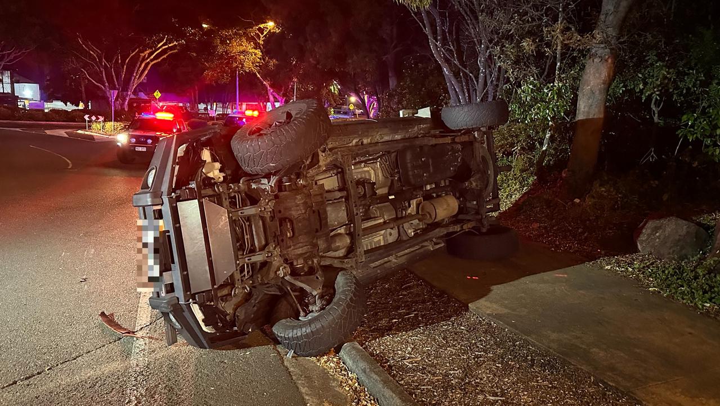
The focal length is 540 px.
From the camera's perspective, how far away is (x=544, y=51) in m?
10.4

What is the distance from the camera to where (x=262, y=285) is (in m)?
4.39

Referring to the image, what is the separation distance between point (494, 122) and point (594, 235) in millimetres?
2591

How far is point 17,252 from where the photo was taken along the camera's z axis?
291 inches

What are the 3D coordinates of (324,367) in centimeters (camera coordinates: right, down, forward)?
(-29, 134, 444)

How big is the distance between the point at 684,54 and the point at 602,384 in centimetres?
669

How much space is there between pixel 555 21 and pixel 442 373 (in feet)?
29.1

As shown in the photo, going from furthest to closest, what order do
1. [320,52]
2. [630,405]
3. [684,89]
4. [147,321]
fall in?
[320,52], [684,89], [147,321], [630,405]

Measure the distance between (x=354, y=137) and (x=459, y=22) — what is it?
409 inches

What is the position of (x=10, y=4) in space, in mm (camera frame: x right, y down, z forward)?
(-22953, -13050, 35812)

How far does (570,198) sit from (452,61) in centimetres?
615

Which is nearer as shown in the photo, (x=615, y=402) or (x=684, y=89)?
(x=615, y=402)

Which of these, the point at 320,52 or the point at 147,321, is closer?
the point at 147,321

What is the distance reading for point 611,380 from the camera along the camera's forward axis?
3.92 meters

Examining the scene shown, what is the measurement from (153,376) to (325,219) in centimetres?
184

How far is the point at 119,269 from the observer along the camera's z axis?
6.70 metres

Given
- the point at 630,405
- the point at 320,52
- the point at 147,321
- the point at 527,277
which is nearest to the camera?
the point at 630,405

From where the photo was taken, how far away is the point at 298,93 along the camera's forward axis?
110ft

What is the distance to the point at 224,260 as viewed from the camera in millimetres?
4062

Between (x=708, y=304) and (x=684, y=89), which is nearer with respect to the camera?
(x=708, y=304)

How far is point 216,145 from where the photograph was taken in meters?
4.43

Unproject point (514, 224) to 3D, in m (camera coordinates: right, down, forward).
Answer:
(2.49, 0.34, 8.77)

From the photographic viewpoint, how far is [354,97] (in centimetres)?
2583
